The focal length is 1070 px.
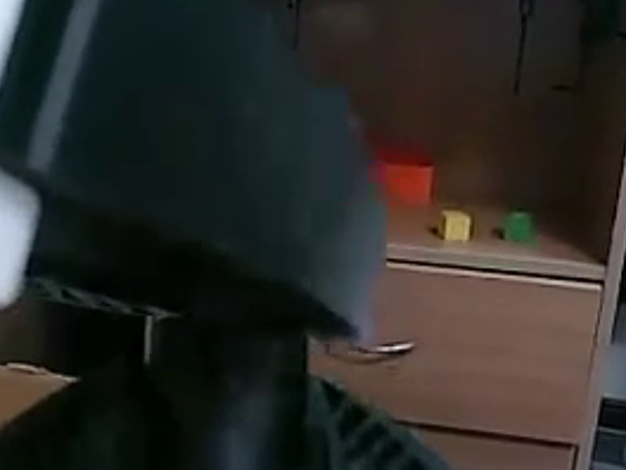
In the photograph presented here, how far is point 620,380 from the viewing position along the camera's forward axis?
2.17 meters

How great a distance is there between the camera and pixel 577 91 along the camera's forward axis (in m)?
1.46

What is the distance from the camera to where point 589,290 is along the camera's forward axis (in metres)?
1.22

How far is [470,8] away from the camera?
4.832ft

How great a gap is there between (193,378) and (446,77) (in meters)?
1.42

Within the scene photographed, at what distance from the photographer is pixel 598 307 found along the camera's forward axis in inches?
48.13

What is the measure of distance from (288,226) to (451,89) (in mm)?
1441

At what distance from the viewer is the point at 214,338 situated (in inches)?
4.85

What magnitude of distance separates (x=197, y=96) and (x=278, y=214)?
0.02 metres

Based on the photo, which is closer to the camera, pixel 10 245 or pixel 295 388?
pixel 10 245

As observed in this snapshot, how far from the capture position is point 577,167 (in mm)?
1427

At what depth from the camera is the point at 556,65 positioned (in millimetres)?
1471

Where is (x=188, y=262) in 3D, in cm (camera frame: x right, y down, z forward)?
(-1.0, 0.2, 8.9)

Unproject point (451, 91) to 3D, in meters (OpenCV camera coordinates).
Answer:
(0.194, -0.201, 1.512)

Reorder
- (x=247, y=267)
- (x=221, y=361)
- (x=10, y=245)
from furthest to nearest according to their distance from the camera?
(x=221, y=361), (x=247, y=267), (x=10, y=245)

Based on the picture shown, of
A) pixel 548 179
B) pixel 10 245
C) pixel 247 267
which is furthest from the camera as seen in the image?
pixel 548 179

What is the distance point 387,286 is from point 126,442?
114.0cm

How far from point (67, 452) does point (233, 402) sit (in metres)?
0.02

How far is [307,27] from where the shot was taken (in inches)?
60.02

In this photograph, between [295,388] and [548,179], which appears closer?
[295,388]

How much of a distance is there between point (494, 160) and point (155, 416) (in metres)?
1.43

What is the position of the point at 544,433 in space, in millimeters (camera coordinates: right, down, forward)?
(272, 234, 1277)
